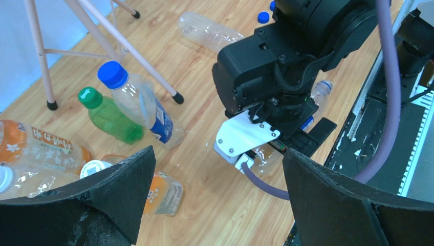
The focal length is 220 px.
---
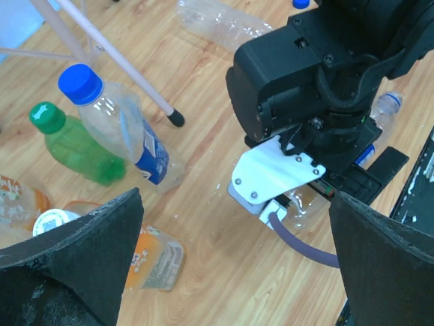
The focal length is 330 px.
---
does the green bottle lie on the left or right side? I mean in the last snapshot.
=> left
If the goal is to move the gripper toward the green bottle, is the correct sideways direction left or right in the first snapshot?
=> left
